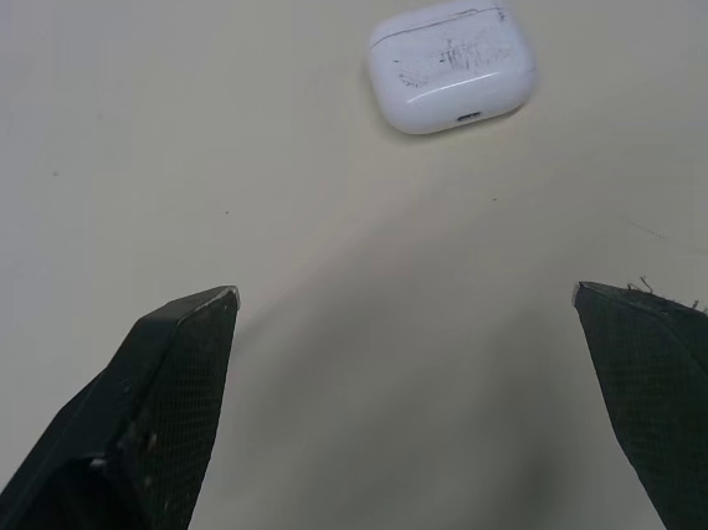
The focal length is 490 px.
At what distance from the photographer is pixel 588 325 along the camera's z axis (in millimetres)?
94

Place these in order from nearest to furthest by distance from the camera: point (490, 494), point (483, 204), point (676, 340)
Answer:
point (676, 340) → point (490, 494) → point (483, 204)

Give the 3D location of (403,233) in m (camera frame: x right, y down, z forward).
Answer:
(0.014, -0.009, 0.136)

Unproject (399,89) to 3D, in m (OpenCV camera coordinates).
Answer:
(0.013, -0.049, 0.133)

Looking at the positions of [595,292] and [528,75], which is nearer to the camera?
[595,292]

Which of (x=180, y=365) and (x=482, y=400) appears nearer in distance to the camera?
(x=180, y=365)

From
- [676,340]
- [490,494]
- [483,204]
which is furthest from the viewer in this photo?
[483,204]

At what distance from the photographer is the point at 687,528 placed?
6.5 cm

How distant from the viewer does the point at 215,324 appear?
0.090 meters

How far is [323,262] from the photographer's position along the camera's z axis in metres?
0.135

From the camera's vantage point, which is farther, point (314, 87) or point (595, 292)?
point (314, 87)

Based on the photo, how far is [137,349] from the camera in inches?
2.70

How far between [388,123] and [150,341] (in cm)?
10.7

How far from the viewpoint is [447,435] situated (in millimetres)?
108

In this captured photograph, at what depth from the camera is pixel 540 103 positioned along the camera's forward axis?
0.476 ft

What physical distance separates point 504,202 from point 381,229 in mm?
36

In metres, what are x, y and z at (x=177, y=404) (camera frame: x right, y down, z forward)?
(-0.025, 0.020, 0.070)

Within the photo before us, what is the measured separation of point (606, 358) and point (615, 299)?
1.2cm

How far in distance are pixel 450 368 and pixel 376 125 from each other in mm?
80

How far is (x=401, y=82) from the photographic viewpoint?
13.3 cm

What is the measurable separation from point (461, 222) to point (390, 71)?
47 millimetres

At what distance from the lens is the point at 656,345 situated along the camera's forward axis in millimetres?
71

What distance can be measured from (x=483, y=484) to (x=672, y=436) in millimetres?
44
